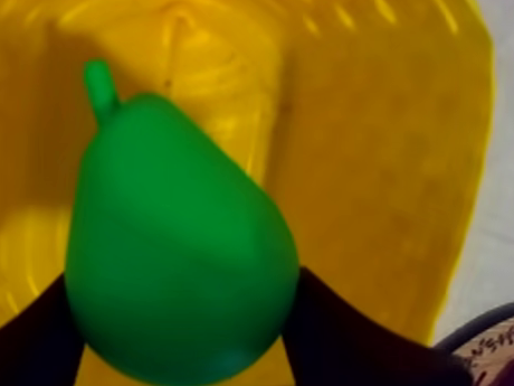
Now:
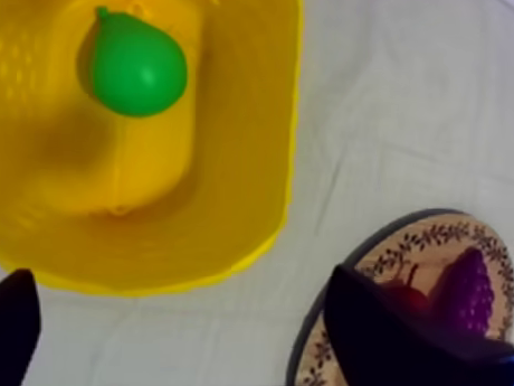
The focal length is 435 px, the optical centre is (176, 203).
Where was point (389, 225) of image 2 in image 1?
[465, 324]
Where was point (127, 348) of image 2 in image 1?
out of view
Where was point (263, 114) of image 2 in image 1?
[387, 265]
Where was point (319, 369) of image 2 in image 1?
out of view
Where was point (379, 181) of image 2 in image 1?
[467, 275]
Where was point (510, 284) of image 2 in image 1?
out of view
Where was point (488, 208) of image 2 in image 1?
out of view
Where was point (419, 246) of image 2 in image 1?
[491, 348]
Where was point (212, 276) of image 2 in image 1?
out of view
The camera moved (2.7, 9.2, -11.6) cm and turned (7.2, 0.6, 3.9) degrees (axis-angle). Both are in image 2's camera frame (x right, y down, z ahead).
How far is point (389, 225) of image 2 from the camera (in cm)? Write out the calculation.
Same point in image 1: (465, 324)
Lens distortion: too large to triangulate
Depth ≈ 37.9 cm
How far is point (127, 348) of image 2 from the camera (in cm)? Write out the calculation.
Same point in image 1: out of view, so can't triangulate
Depth ≈ 37.0 cm
